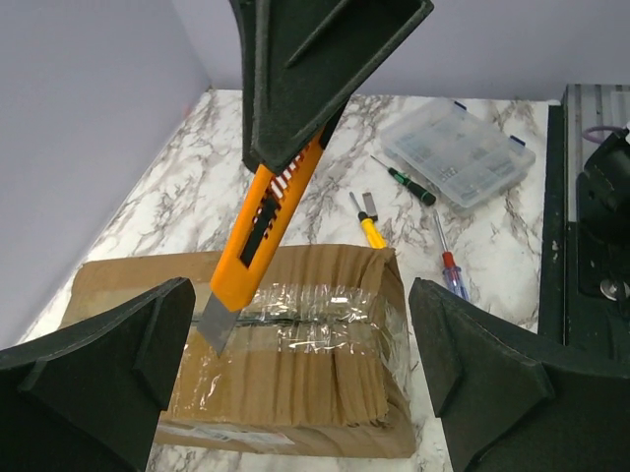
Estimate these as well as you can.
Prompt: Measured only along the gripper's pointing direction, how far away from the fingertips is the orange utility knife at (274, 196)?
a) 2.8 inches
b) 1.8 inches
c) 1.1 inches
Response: b

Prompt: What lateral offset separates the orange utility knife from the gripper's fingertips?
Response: left: 0.5 inches

